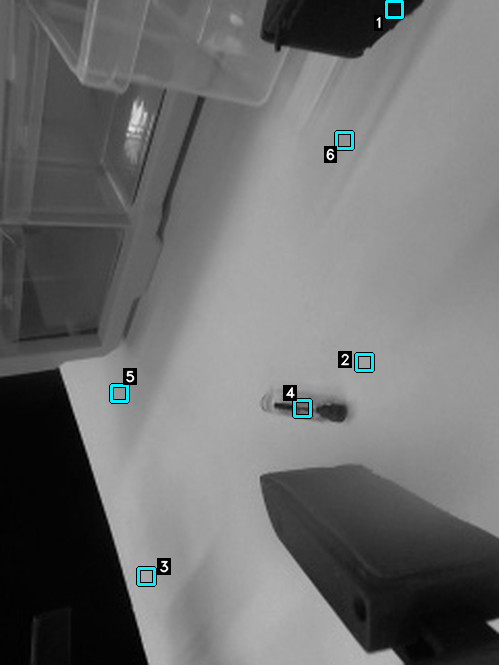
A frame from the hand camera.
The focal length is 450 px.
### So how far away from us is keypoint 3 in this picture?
about 41.6 centimeters

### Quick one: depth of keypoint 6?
about 18.4 centimeters

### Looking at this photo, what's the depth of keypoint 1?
about 7.7 centimeters

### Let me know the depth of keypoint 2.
about 19.1 centimeters

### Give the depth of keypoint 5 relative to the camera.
about 42.2 centimeters

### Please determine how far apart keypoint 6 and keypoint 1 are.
about 11.0 centimeters

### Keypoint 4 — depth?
about 22.2 centimeters

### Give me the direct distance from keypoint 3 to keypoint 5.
about 16.4 centimeters

